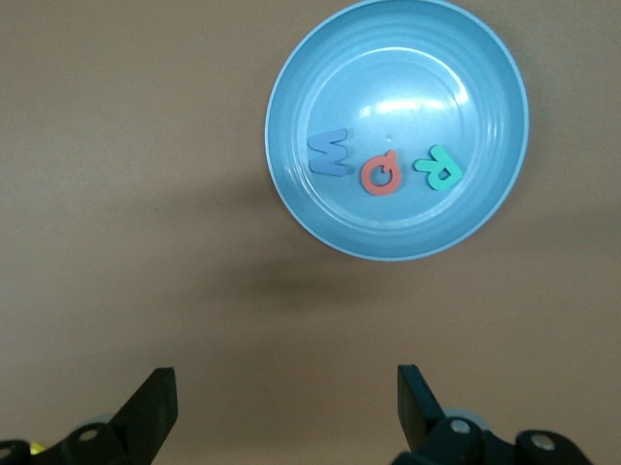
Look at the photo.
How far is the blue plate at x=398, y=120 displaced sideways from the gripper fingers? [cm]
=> 8.1 cm to the right.
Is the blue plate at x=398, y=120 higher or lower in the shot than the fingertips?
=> Higher.
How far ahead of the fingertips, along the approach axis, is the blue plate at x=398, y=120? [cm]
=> 15.2 cm.
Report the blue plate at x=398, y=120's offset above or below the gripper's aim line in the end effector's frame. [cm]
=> 13.4 cm up.
